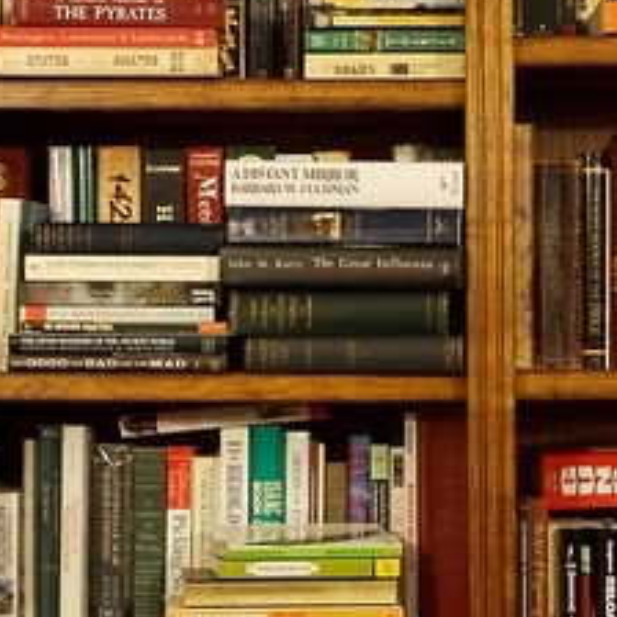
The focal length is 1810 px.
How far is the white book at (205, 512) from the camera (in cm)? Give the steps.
Opposite edges: (207, 455), (204, 566)
Physical size ≈ 12.1 cm
Size in pixels = √((207 − 204)² + (566 − 455)²) = 111 px
Depth = focal length × physical size / size in pixels = 1810 × 12.1 / 111 = 197.3 cm
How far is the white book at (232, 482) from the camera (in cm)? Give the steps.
Opposite edges: (234, 425), (234, 528)
Physical size ≈ 11.3 cm
Size in pixels = 528 − 425 = 103 px
Depth = focal length × physical size / size in pixels = 1810 × 11.3 / 103 = 198.6 cm
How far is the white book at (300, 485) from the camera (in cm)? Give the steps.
Opposite edges: (298, 429), (298, 528)
Physical size ≈ 10.8 cm
Size in pixels = 528 − 429 = 99 px
Depth = focal length × physical size / size in pixels = 1810 × 10.8 / 99 = 197.5 cm
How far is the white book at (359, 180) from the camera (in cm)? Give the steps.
Opposite edges: (223, 183), (465, 186)
Physical size ≈ 25.5 cm
Size in pixels = √((465 − 223)² + (186 − 183)²) = 242 px
Depth = focal length × physical size / size in pixels = 1810 × 25.5 / 242 = 190.7 cm
